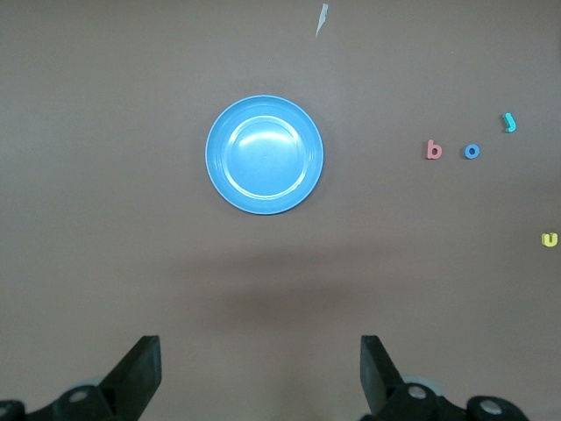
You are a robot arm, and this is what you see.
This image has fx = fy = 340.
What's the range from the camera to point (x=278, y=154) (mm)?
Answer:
585
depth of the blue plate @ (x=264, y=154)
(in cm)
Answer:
58.5
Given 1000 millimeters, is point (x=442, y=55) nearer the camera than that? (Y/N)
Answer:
Y
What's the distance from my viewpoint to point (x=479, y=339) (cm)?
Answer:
63.9
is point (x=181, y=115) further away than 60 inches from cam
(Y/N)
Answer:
N
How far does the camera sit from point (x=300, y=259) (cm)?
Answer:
61.6
